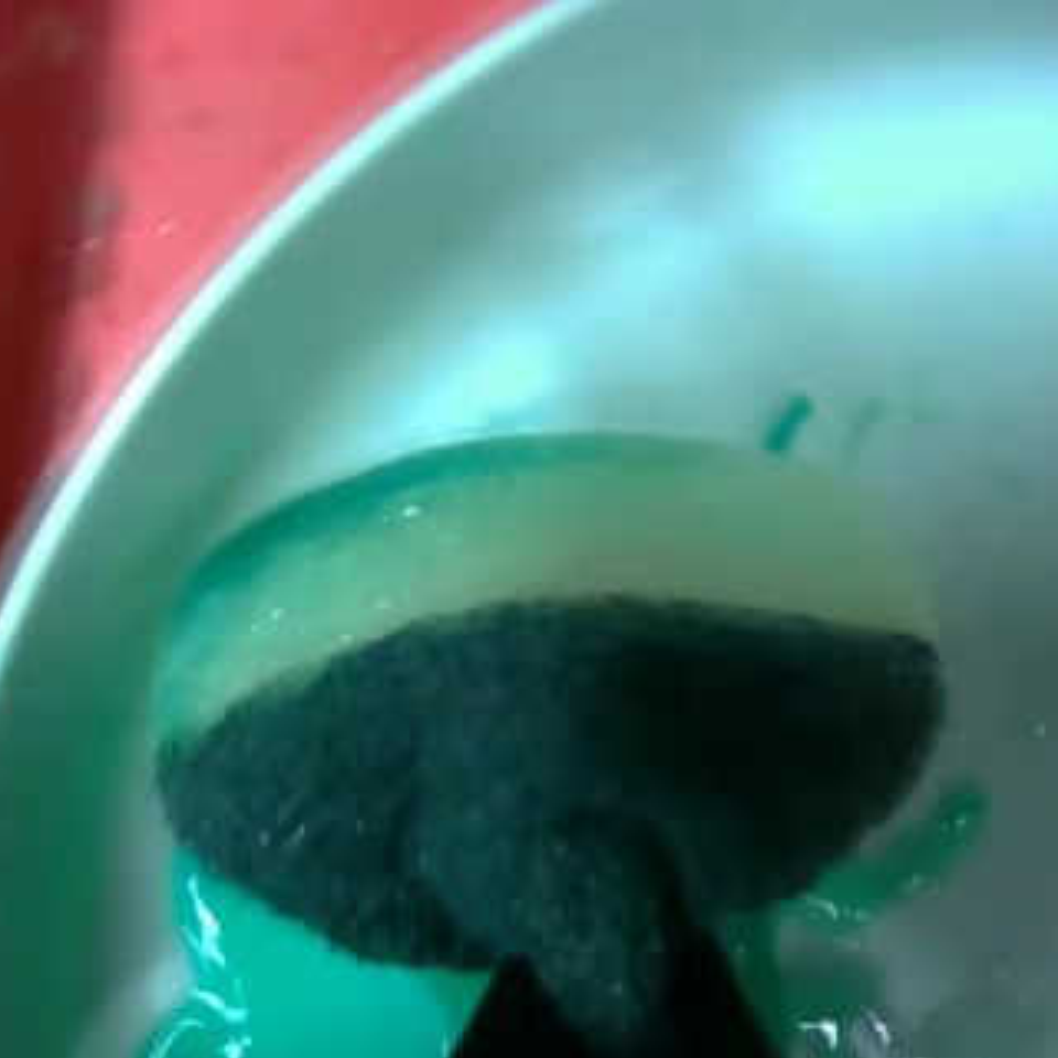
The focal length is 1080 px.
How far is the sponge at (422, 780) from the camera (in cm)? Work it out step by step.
Physical span ≈ 6.3 cm
Opposite edges: (156, 747), (858, 836)
Span in the image = √((858 - 156)² + (836 - 747)²) = 708 px
Distance = focal length · physical span / span in the image = 1080 · 6.3 / 708 = 9.6 cm
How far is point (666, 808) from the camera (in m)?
0.093
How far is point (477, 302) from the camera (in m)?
0.089
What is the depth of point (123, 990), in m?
0.096
